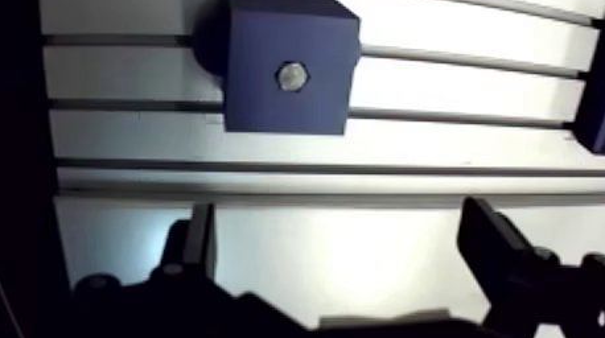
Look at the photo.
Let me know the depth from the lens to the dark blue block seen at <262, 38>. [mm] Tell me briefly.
Roughly 277 millimetres from the viewpoint.

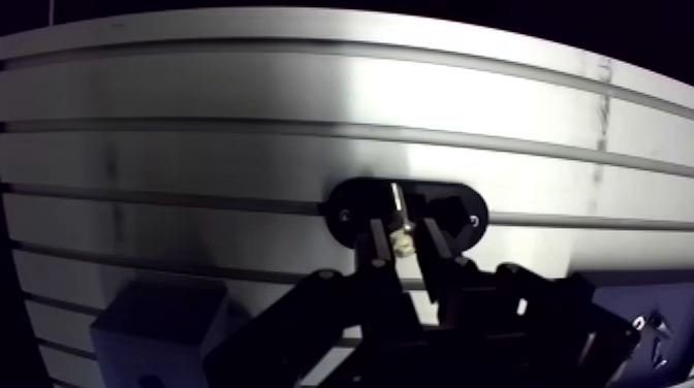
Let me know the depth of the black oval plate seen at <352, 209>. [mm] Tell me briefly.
Roughly 238 millimetres from the viewpoint.

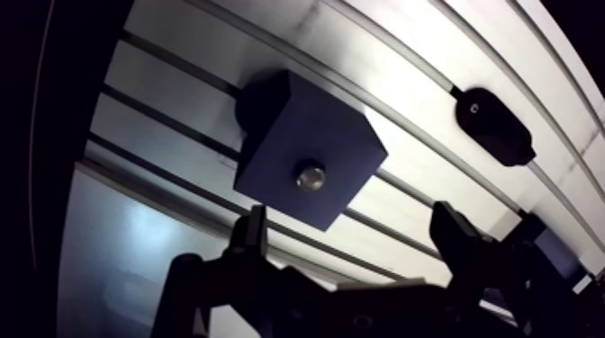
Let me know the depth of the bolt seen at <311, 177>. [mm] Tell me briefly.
Roughly 217 millimetres from the viewpoint.

